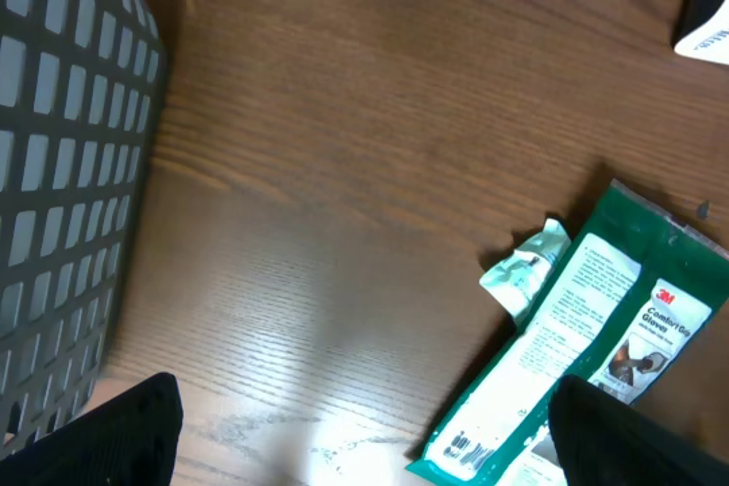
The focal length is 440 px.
How far must the jaws travel forward to reach the level of the packet at pixel (513, 281)?
9.4 inches
gripper has to go right for the packet at pixel (513, 281)? Answer yes or no.
Yes
